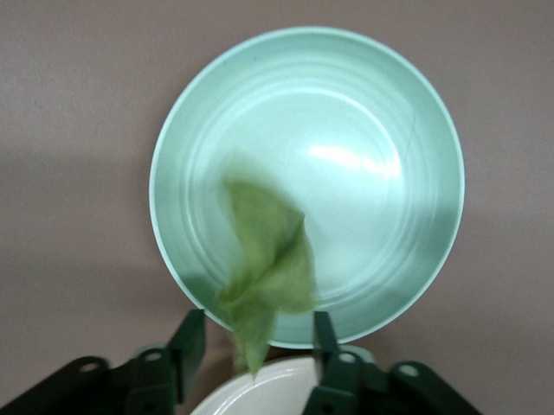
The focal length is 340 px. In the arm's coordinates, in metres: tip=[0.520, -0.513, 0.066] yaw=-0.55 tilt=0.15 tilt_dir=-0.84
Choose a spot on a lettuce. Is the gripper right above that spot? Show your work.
Lettuce: at (265, 270)
Going straight down, the gripper lands at: (254, 310)
Error right in the picture: about 0.008 m
Error up in the picture: about 0.021 m
Picture right, in the arm's axes = (cos(yaw), sin(yaw)) = (cos(-0.55), sin(-0.55)) = (0.853, -0.523)
Picture up, in the arm's axes = (-sin(yaw), cos(yaw)) = (0.523, 0.853)
Move = error right * picture right + error up * picture up = 0.008 * (0.853, -0.523) + 0.021 * (0.523, 0.853) = (0.018, 0.014) m
New position = tip + move = (0.520, -0.513) + (0.018, 0.014) = (0.538, -0.499) m
Length of the move = sqrt(0.018^2 + 0.014^2) = 0.023 m
Lined up (within 0.02 m)? 0.023 >= 0.02, so no
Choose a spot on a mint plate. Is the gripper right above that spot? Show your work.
Mint plate: at (432, 130)
Going straight down, the gripper lands at: (254, 310)
Error right in the picture: about 0.117 m
Error up in the picture: about 0.104 m
Picture right, in the arm's axes = (cos(yaw), sin(yaw)) = (cos(-0.55), sin(-0.55)) = (0.853, -0.523)
Picture up, in the arm's axes = (-sin(yaw), cos(yaw)) = (0.523, 0.853)
Move = error right * picture right + error up * picture up = 0.117 * (0.853, -0.523) + 0.104 * (0.523, 0.853) = (0.154, 0.028) m
New position = tip + move = (0.520, -0.513) + (0.154, 0.028) = (0.674, -0.485) m
Length of the move = sqrt(0.154^2 + 0.028^2) = 0.157 m
Lined up (within 0.02 m)? 0.157 >= 0.02, so no
